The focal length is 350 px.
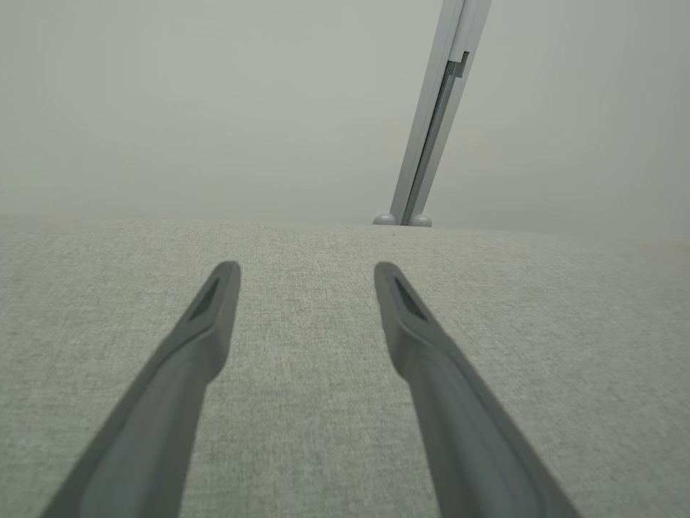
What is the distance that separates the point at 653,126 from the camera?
2.073ft

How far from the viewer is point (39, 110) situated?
43.4 cm

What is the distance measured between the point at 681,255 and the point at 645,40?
40.5cm

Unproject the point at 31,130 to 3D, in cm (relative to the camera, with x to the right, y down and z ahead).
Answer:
(-44.0, -18.0, 44.6)

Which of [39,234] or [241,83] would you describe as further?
[241,83]

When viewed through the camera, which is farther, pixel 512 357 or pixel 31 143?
pixel 31 143

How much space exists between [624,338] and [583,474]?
0.362 feet

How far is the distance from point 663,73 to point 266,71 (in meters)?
0.638

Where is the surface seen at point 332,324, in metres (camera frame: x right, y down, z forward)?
(-0.007, 0.034, 0.184)

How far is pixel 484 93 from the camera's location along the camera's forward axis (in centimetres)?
54.9

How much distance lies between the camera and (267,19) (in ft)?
1.422

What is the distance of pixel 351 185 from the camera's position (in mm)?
584

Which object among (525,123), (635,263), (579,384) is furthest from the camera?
(525,123)

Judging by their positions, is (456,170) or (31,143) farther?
(456,170)

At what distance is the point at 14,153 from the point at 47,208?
90 mm

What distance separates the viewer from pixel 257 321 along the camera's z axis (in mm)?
178

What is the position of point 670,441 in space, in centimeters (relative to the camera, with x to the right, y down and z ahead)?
(13.7, 7.7, 15.4)

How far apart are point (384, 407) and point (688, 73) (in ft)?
2.620

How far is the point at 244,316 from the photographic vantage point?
0.179 m

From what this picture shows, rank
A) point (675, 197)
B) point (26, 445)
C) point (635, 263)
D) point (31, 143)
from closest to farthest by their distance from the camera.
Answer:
point (26, 445) → point (635, 263) → point (31, 143) → point (675, 197)

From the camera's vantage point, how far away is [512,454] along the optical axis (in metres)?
0.058

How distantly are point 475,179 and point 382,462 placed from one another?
0.586 metres

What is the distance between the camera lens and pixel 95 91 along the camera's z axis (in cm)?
43.7
